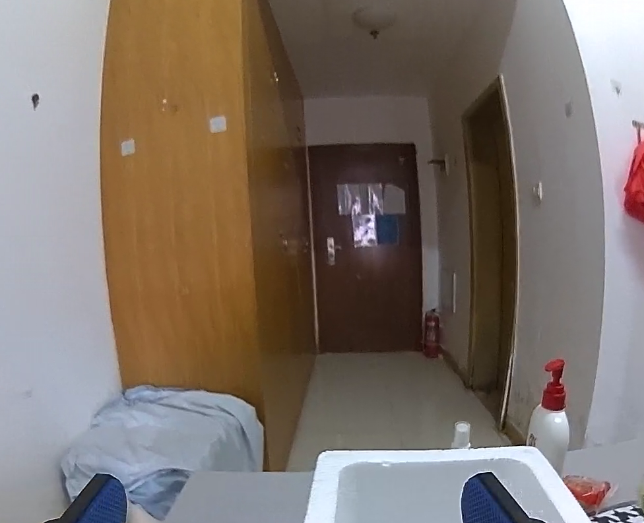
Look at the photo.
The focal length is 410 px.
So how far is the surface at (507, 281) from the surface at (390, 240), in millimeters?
1638
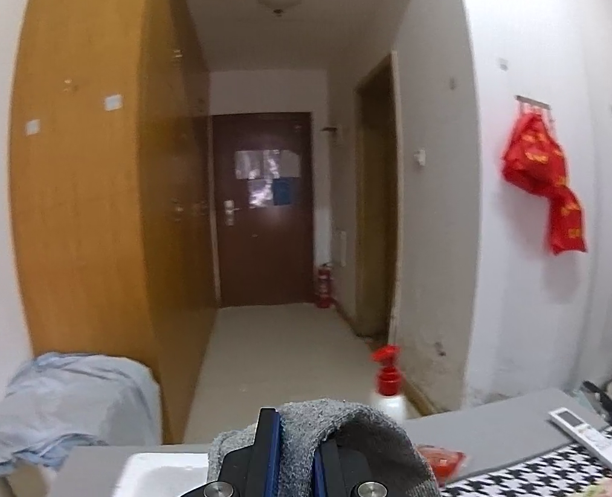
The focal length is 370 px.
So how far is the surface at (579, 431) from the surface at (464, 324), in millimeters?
1035
